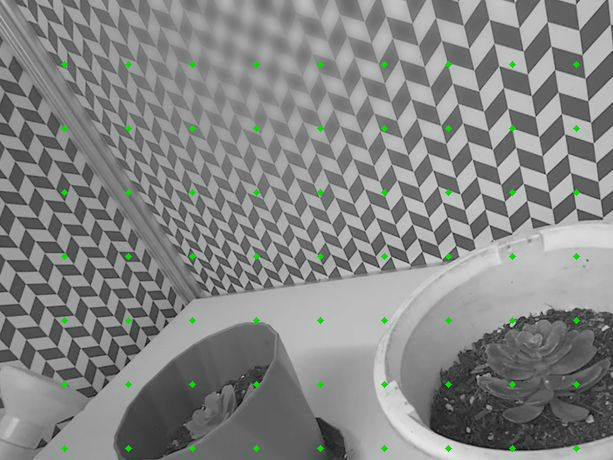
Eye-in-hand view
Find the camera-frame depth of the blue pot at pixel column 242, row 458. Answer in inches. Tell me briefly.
11.1 inches from the camera.

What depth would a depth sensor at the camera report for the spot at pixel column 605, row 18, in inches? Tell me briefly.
16.0 inches, roughly.

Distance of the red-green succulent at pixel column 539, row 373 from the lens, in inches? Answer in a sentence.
The camera is 8.8 inches from the red-green succulent at pixel column 539, row 373.

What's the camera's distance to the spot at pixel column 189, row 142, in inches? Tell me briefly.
About 28.5 inches from the camera.

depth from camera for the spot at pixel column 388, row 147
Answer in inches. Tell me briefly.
About 22.1 inches from the camera.

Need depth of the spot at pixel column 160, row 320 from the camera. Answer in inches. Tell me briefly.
Approximately 36.0 inches.

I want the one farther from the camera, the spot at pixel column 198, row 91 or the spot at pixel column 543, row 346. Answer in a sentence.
I'd go with the spot at pixel column 198, row 91.

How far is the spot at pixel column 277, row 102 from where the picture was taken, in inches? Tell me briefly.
Estimated at 24.1 inches.

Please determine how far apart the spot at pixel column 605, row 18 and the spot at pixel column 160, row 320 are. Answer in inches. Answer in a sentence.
The distance is about 31.9 inches.

